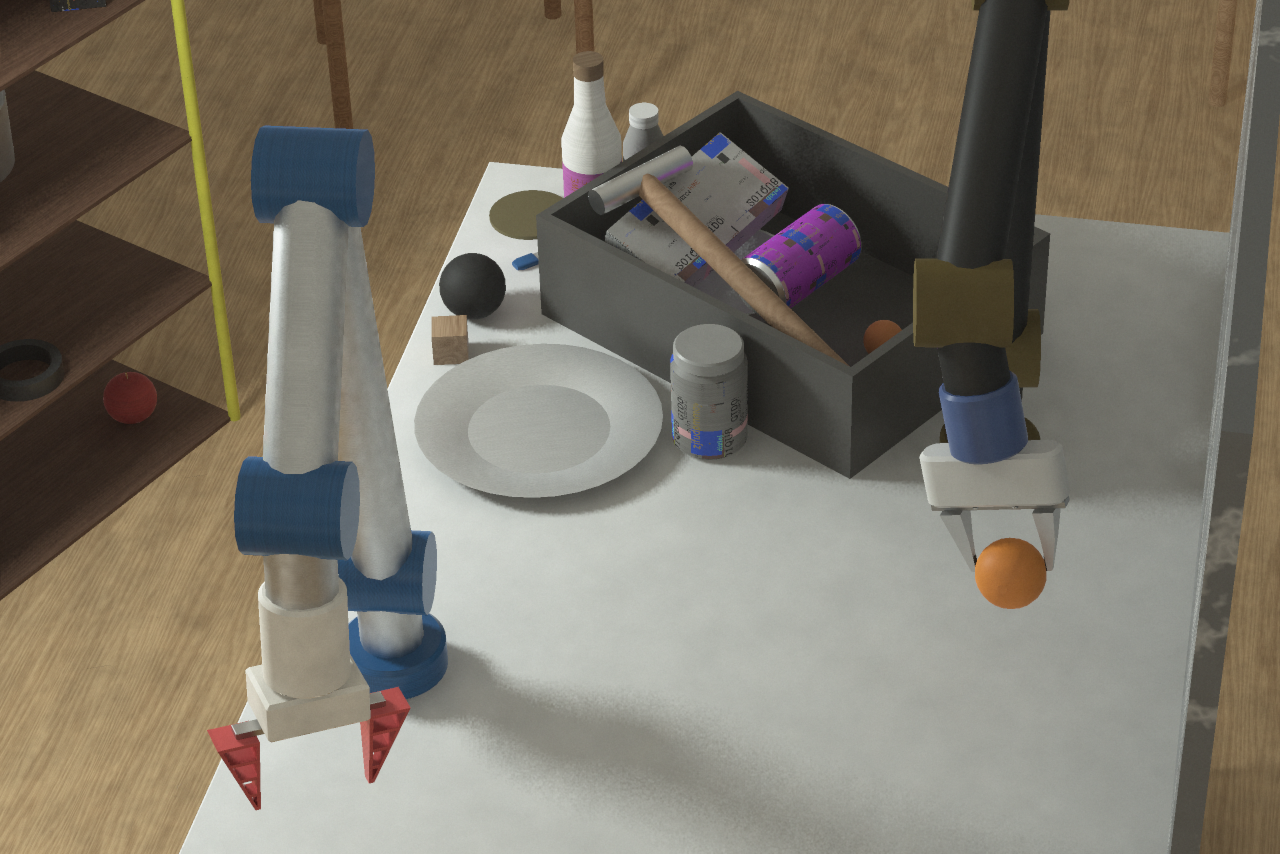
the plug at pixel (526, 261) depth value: 3.10 m
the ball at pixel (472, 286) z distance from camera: 2.99 m
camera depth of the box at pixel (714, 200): 2.98 m
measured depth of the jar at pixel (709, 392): 2.79 m
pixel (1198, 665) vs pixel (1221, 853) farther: pixel (1221, 853)
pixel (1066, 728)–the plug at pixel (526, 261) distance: 0.84 m
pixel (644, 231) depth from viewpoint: 2.95 m
